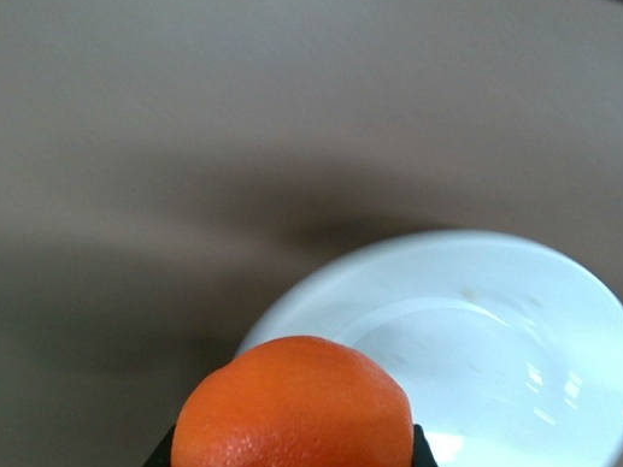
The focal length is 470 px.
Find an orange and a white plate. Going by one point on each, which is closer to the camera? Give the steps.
Orange: at (293, 442), depth ≈ 12.1 cm
White plate: at (512, 353), depth ≈ 27.0 cm
Depths: 12.1 < 27.0
Closer: orange
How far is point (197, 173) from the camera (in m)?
0.21
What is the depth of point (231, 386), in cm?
13.5
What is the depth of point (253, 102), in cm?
20.4
